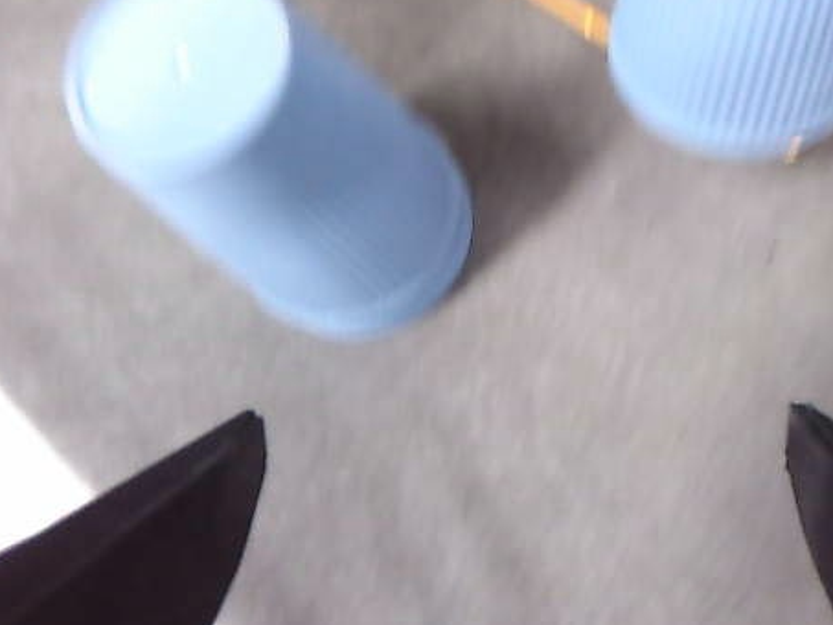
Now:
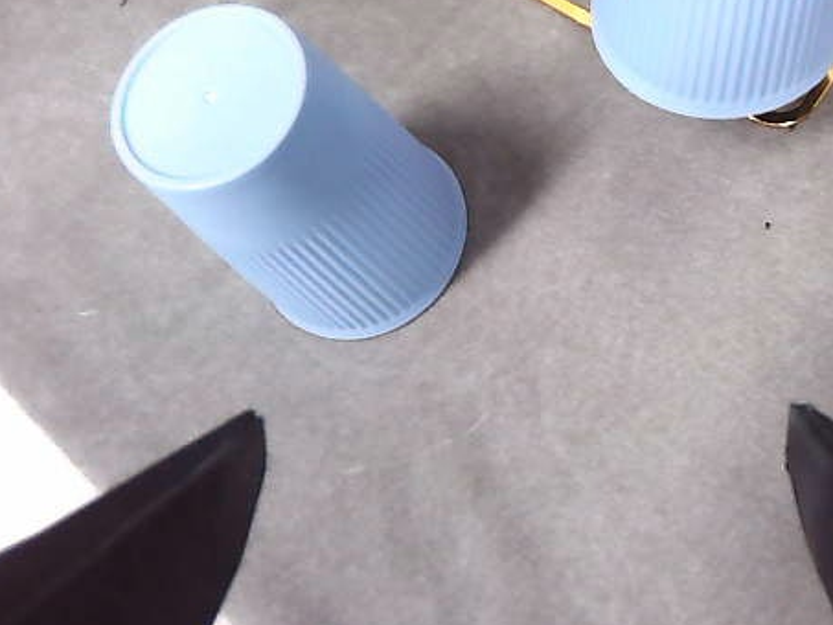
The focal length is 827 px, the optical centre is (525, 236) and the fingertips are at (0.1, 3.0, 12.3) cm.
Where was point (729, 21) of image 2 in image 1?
[753, 58]
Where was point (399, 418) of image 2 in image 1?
[391, 425]
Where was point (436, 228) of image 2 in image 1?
[437, 234]
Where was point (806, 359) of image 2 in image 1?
[807, 382]
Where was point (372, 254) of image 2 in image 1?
[366, 255]
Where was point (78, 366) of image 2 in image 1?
[63, 355]
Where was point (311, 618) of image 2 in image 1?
[296, 624]
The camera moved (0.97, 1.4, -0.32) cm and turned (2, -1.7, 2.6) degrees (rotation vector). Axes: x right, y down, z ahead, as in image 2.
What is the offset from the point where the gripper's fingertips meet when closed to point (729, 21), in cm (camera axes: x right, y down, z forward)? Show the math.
In image 1: (753, 58)
Lens distortion: small
With the camera's turn undone = (753, 58) rotated by (-2, 1.7, -2.6) degrees = (770, 76)
Disparity in y = 76 - 21 = 55 px
Pixels from centre = 76 - 236 = -160 px
Depth = (focal length * move down - pixels from centre * move ahead) / disparity = (827 * 1.4 - (-160) * (-0.32)) / 55 = (1157.8 - 51.2) / 55 = 1106.6 / 55 = 20.1 cm
Right of the camera = (x - centre x) * depth / focal length = (729 - 525) * 20.1 / 827 = 5.0 cm
Down from the camera = (y - centre y) * depth / focal length = (21 - 236) * 20.1 / 827 = -5.2 cm
Offset = (right, down, depth) - fingertips = (5.0, -5.2, 20.1) - (0.1, 3.0, 12.3) = (4.9, -8.2, 7.8) cm
If I closed now, would that point be between the fingertips? no
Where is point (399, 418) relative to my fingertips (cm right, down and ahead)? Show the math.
In image 1: (391, 425)
Lens distortion: small
With the camera's turn undone = (391, 425) rotated by (-2, 1.7, -2.6) degrees = (424, 460)
Disparity in y = 460 - 418 = 42 px
Pixels from centre = 460 - 236 = 224 px
Depth = (focal length * move down - pixels from centre * move ahead) / disparity = (827 * 1.4 - 224 * (-0.32)) / 42 = (1157.8 - (-71.68)) / 42 = 1229.48 / 42 = 29.3 cm
Right of the camera = (x - centre x) * depth / focal length = (399 - 525) * 29.3 / 827 = -4.5 cm
Down from the camera = (y - centre y) * depth / focal length = (418 - 236) * 29.3 / 827 = 6.4 cm
Offset = (right, down, depth) - fingertips = (-4.5, 6.4, 29.3) - (0.1, 3.0, 12.3) = (-4.6, 3.4, 17.0) cm
If I closed now, would that point be between the fingertips? no
